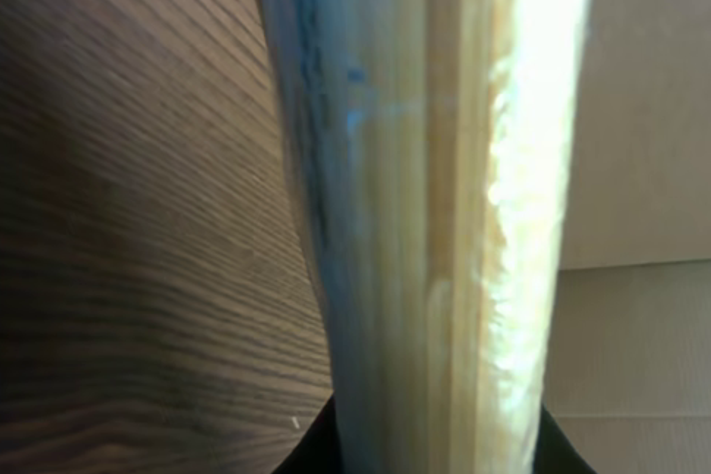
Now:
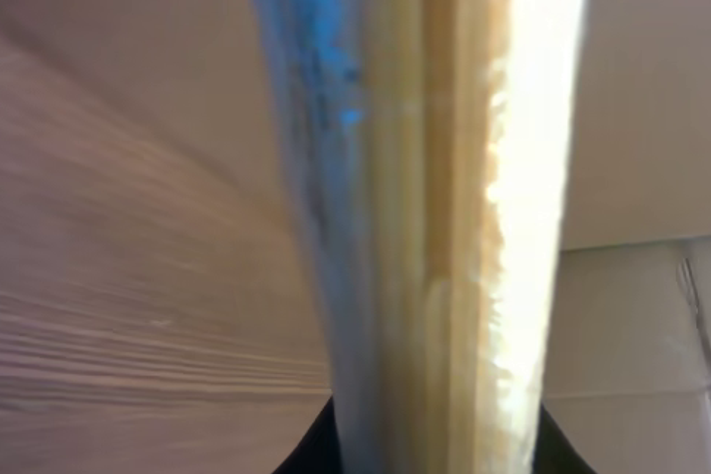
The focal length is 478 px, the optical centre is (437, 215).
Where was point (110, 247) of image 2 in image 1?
hidden
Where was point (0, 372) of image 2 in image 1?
[274, 387]
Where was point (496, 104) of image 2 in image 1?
moved
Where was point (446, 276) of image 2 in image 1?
moved
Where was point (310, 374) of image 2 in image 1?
hidden
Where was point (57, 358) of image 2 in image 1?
[307, 371]
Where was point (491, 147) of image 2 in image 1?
moved
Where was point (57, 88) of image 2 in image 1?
hidden
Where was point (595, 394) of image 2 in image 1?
[701, 414]
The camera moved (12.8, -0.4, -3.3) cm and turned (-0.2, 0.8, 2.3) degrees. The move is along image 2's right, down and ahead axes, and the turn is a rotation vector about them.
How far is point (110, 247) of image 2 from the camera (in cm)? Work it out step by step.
Match in image 1: hidden, so can't triangulate
Estimated depth ~ 26.2 cm
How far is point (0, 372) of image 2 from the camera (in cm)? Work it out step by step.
Match in image 1: (274, 387)
Lens distortion: small
Without the rotation = (274, 387) rotated by (0.2, -0.8, -2.3) degrees = (274, 392)
Shift in x = 274 - 0 = 274 px
Pixels from centre = 274 - 437 = -163 px
Depth = (focal length * move right - pixels from centre * move ahead) / shift = (478 * 12.8 - (-163) * (-3.3)) / 274 = (6118.4 - 537.9) / 274 = 5580.5 / 274 = 20.4 cm
